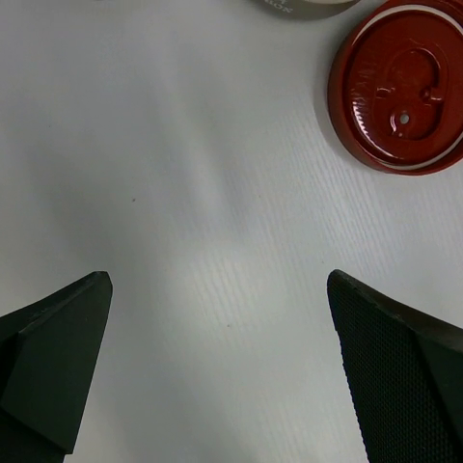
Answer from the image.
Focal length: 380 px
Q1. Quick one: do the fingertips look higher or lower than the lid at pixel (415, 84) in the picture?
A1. Lower.

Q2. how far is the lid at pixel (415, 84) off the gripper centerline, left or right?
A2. Right: 13.7 centimeters.

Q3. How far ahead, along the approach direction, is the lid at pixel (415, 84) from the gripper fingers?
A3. 16.4 centimeters.

